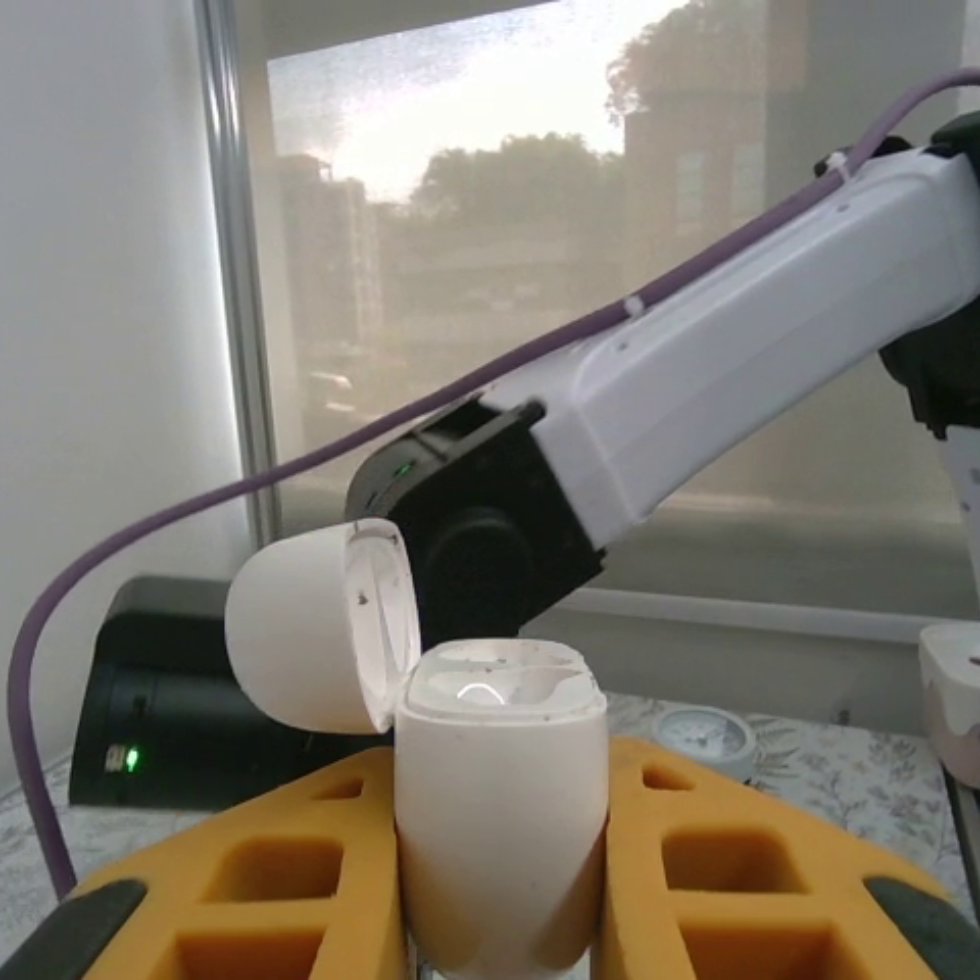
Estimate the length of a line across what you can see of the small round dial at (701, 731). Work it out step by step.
Actual size ≈ 8.3 cm
Edge pixels: (662, 712), (755, 757)
Size in the image = √((755 − 662)² + (757 − 712)²) = 103 px
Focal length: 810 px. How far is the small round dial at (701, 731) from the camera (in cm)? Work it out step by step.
Depth = focal length × actual size ÷ size in the image = 810 × 8.3 ÷ 103 = 65.3 cm
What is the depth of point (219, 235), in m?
0.898
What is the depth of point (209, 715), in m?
0.233
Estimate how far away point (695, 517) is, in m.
0.839
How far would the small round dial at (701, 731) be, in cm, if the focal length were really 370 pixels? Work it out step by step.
Depth = focal length × actual size ÷ size in the image = 370 × 8.3 ÷ 103 = 29.8 cm
